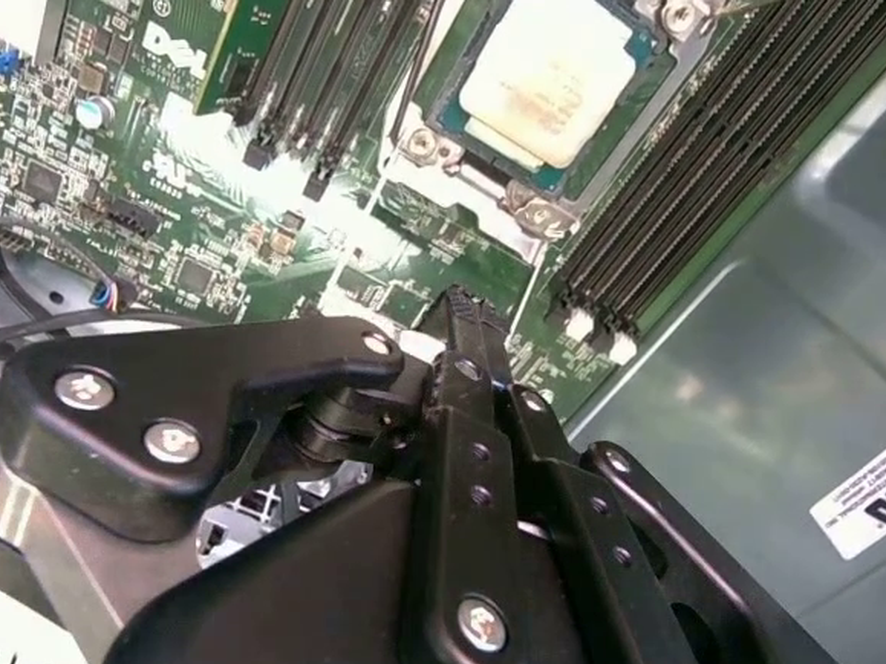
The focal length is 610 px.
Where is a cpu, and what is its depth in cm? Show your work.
Pixel: (553, 77)
Opposite edges: (493, 32), (607, 113)
Size in the image = √((607 − 493)² + (113 − 32)²) = 140 px
Physical size ≈ 4.2 cm
Depth = focal length × physical size ÷ size in the image = 610 × 4.2 ÷ 140 = 18.3 cm
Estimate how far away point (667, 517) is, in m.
0.107
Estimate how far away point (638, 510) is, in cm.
10.8
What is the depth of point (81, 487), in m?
0.065
